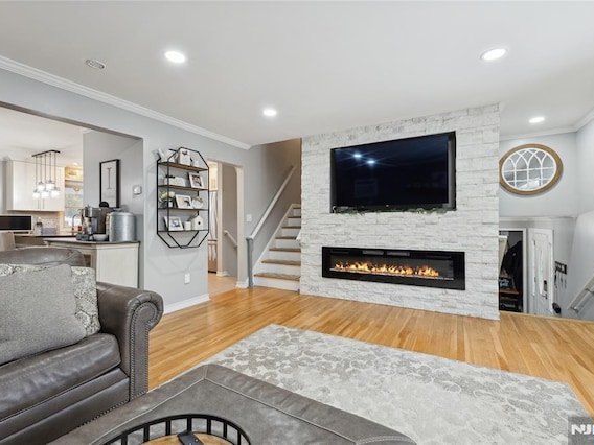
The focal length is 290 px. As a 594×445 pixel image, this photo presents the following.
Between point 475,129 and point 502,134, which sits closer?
point 475,129

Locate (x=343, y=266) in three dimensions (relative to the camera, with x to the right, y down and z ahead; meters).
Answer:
(0.70, 0.67, 4.32)

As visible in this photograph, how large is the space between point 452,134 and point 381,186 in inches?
42.1

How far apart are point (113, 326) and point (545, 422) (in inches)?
98.1

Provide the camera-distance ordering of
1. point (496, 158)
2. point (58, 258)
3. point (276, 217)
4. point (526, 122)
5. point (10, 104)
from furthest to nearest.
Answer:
point (276, 217)
point (526, 122)
point (496, 158)
point (10, 104)
point (58, 258)

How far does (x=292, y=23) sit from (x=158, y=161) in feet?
7.84

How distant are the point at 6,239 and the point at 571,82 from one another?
774 centimetres

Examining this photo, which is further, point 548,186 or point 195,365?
point 548,186

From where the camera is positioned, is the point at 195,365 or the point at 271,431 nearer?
the point at 271,431

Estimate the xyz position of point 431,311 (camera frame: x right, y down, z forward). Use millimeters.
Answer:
(1711, 1136, 3639)

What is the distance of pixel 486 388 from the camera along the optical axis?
192 cm

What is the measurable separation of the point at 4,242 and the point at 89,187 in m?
1.94

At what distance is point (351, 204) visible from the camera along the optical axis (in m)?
4.26

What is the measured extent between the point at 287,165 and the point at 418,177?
3174 mm

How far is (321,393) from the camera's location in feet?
6.19

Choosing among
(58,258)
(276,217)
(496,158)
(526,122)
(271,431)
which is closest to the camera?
(271,431)

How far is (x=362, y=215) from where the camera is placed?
4153mm

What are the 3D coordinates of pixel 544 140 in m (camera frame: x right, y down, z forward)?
(3.92, -1.30, 4.51)

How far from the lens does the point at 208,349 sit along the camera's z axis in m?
2.55

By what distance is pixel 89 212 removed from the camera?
3.41 m

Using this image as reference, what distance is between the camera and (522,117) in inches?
150

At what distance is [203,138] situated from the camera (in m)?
4.20

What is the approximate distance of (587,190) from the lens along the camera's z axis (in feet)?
12.9
